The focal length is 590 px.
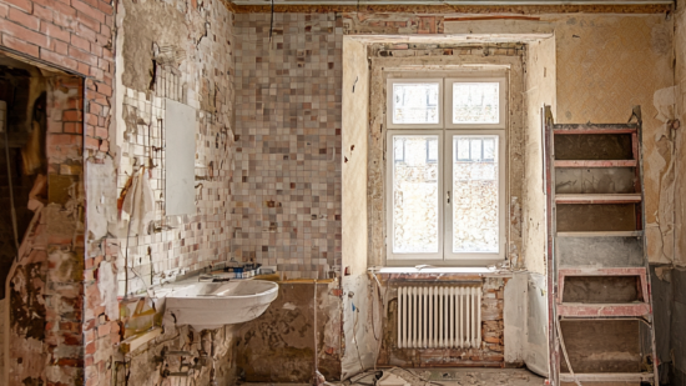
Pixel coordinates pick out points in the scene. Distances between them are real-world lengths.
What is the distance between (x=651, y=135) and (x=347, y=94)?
7.81ft

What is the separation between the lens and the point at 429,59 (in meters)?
5.38

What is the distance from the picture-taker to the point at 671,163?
411 centimetres

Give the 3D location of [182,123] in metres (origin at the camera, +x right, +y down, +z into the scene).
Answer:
(-0.96, -0.41, 3.96)

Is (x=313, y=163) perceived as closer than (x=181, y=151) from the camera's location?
No

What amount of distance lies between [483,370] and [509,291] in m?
0.73

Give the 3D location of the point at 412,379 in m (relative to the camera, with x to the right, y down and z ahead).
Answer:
(0.58, 1.55, 4.79)

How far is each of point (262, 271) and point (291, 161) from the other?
88cm

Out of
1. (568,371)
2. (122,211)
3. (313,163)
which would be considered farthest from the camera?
(313,163)

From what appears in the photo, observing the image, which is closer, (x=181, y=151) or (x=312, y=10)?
(x=181, y=151)

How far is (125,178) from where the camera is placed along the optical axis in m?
3.28

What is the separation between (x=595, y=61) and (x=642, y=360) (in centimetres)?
224

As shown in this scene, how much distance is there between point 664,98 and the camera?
421 centimetres

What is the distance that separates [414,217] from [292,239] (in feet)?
4.16

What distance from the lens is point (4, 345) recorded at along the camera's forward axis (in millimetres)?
3008

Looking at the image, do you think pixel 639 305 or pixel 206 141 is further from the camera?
pixel 206 141

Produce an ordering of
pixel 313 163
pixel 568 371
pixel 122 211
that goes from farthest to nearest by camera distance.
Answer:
pixel 313 163
pixel 568 371
pixel 122 211

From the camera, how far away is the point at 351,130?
4961 mm

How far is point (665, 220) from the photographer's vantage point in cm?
408

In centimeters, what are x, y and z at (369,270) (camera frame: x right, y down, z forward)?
(25, 69, 521)

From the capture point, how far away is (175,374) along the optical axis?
3.59m

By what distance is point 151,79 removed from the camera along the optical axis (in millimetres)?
3584

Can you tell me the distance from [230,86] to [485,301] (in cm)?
273
